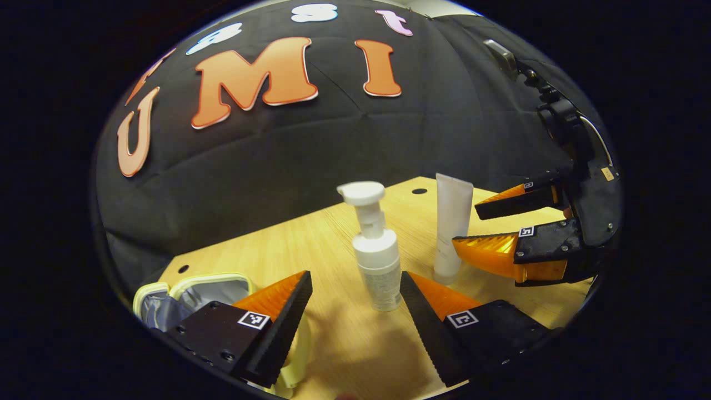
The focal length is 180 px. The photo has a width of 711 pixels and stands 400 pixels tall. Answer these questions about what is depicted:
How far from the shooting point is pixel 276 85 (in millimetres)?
357

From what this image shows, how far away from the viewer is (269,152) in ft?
1.495

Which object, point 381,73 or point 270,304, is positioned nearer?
point 270,304

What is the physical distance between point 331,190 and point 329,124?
244 millimetres

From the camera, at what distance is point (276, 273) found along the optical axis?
336 millimetres

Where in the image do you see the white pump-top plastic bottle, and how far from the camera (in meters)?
[376, 253], 0.154 meters

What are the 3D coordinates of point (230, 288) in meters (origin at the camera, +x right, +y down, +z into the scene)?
(-0.220, 0.171, 0.223)

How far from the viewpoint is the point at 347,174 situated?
1.925ft

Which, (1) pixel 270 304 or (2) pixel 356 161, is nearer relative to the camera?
(1) pixel 270 304

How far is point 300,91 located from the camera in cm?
39.7

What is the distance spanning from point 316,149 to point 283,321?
51.8 cm

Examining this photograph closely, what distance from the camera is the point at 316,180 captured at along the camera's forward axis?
1.827 ft

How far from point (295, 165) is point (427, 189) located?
47.1cm

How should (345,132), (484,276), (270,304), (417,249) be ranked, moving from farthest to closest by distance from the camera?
(345,132)
(417,249)
(484,276)
(270,304)

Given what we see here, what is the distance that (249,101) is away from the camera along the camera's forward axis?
0.353 m

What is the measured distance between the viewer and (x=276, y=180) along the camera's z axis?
1.652ft

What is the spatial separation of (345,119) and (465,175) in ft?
2.279

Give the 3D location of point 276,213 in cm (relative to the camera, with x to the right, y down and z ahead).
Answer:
(-25.9, 3.9, 54.9)
